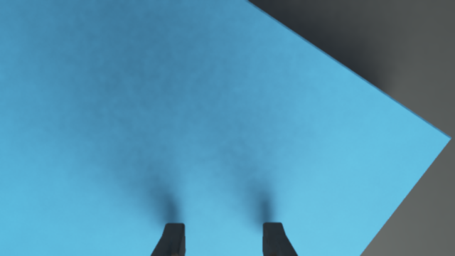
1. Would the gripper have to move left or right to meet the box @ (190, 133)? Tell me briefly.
Relative to the end effector, the box @ (190, 133) falls on the left.
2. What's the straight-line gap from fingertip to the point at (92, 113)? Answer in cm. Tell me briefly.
The distance from the fingertips to the point at (92, 113) is 7.6 centimeters.
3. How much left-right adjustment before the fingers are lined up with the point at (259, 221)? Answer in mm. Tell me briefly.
The off-center distance of the point at (259, 221) from the gripper centerline is 16 millimeters right.
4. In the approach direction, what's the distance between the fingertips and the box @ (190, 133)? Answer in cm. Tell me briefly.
Along the tool axis, the box @ (190, 133) sits beyond the tool tip by 0.7 centimeters.
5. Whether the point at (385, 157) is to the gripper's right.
Yes
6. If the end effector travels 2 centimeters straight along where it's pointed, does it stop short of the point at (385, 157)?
No
